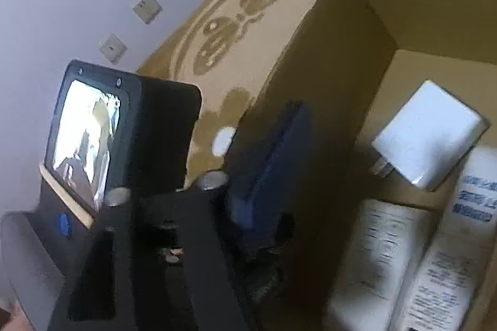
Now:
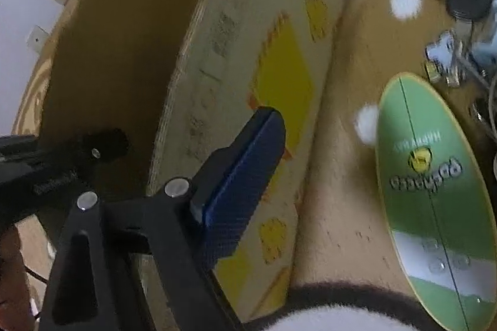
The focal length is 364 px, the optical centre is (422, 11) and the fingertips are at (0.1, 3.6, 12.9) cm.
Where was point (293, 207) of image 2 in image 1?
[489, 298]
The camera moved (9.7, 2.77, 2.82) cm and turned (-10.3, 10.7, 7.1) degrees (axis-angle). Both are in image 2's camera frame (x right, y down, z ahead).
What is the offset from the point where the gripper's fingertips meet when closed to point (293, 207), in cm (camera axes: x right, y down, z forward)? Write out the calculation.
Match in image 1: (489, 298)
Lens distortion: too large to triangulate
Depth ≈ 16.9 cm
Right of the camera ≈ -7.1 cm
Down from the camera ≈ 10.8 cm
From the fingertips = (right, down, depth) - fingertips = (-7.1, 10.8, 16.9) - (0.1, 3.6, 12.9) = (-7.2, 7.2, 4.0) cm
Would closing now pinch that exact spot? no
